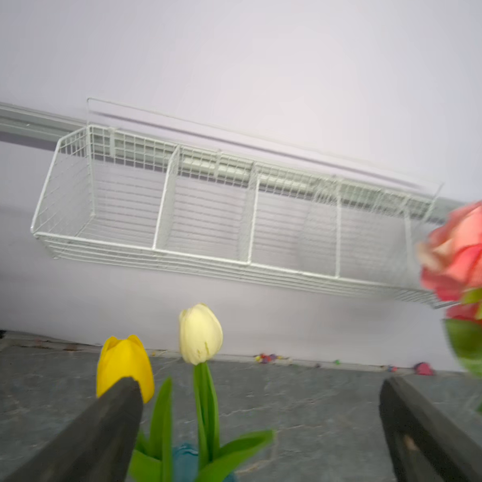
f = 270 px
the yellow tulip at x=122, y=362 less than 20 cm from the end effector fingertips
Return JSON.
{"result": true}
